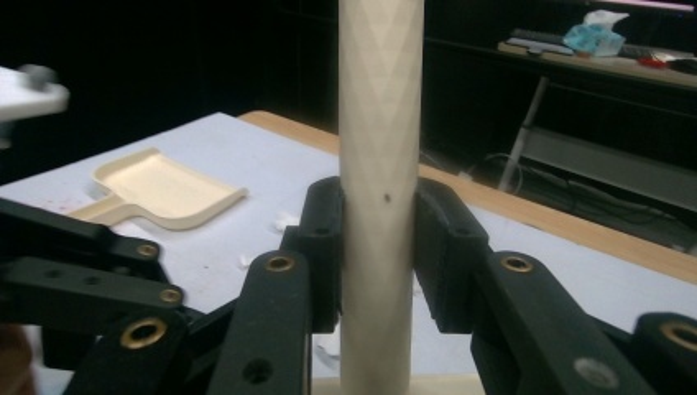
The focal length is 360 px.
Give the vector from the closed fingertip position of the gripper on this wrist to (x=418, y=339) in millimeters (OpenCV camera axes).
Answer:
(49, 110, 178)

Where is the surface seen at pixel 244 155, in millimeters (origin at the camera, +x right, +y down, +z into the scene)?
(-152, -61, 526)

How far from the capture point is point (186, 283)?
0.320 metres

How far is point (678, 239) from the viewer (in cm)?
157.5

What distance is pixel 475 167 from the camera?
1.829 meters

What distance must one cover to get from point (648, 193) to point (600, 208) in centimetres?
31.2

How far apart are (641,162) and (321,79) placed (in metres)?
1.319

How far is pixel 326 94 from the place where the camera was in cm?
152.8

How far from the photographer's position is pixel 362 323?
0.321ft

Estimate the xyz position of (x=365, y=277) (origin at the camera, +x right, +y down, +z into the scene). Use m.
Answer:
(0.005, 0.021, 0.095)

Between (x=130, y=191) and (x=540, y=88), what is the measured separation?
4.984 feet

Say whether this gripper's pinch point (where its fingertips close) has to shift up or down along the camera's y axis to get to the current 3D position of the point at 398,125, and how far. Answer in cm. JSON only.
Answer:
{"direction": "up", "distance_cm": 2.4}

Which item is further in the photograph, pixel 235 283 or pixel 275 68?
pixel 275 68

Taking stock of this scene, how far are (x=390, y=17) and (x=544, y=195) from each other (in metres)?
1.975

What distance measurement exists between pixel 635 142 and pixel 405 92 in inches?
67.24

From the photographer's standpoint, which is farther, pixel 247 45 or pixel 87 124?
pixel 247 45

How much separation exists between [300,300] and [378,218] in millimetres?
37

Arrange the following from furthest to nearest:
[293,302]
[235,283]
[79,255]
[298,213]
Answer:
1. [298,213]
2. [235,283]
3. [79,255]
4. [293,302]

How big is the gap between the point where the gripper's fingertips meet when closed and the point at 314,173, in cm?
39.1

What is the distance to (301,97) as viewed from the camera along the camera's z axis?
152.5 centimetres

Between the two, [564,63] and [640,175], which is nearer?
[564,63]

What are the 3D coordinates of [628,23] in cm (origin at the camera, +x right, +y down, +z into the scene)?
(101.7, -62.7, 128.5)

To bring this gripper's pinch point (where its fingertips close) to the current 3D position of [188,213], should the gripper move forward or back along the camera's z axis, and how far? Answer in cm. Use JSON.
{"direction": "forward", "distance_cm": 29.0}

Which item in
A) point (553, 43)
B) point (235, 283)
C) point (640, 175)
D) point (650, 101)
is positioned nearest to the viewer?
point (235, 283)

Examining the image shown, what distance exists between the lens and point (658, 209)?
1529 mm

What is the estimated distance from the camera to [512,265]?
0.073 m

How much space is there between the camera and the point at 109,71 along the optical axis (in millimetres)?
884
